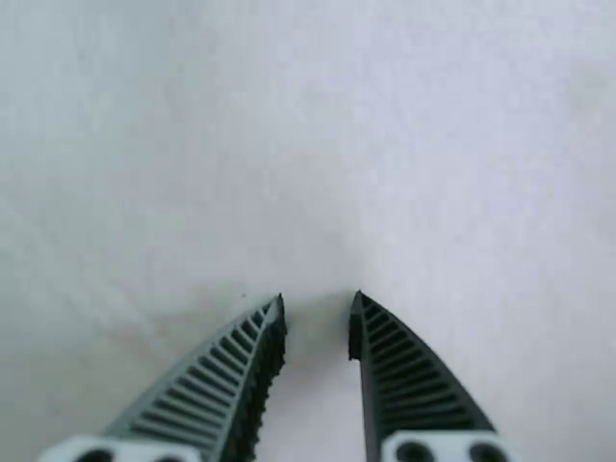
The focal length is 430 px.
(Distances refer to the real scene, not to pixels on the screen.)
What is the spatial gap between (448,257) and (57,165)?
0.434 ft

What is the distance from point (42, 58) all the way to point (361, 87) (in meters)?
0.102

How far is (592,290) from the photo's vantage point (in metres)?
0.152

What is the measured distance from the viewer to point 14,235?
14.1 centimetres

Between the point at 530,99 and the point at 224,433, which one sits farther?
the point at 530,99

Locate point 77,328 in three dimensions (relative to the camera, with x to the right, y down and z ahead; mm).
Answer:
(-77, 29, 144)

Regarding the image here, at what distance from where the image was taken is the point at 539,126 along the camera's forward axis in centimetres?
14.7

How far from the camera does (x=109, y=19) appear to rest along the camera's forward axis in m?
0.137

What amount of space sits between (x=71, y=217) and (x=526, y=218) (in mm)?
151

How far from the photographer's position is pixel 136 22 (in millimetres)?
138

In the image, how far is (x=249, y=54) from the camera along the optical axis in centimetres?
14.1

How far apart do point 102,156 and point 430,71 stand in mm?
111

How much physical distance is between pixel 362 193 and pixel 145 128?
7.4 cm

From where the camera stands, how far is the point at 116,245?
14.2cm

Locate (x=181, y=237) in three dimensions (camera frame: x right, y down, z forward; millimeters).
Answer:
(-42, -1, 143)

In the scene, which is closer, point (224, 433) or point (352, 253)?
point (224, 433)

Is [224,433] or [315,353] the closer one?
[224,433]

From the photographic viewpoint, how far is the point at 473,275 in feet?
0.492

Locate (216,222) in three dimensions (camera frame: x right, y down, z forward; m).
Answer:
(-0.031, -0.006, 0.144)

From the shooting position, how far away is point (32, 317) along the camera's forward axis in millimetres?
143

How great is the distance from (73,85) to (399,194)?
4.37 inches
